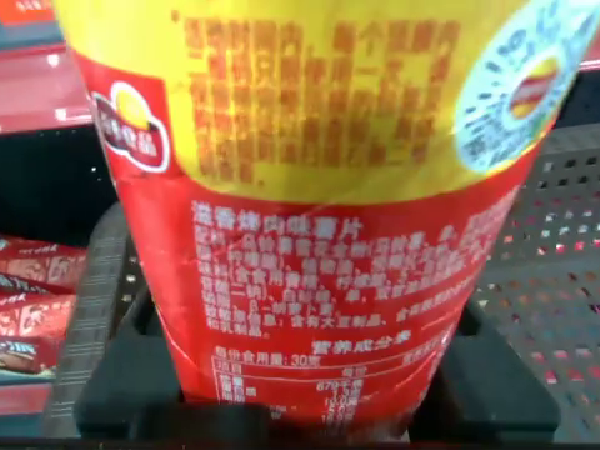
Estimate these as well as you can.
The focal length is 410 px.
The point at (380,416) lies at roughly 7.2cm from the camera.
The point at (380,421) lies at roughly 7.3cm from the camera.
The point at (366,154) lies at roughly 4.1cm from the camera.
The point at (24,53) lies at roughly 19.1cm from the camera.
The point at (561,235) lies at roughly 24.2cm from the camera.
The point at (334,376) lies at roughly 6.2cm from the camera.
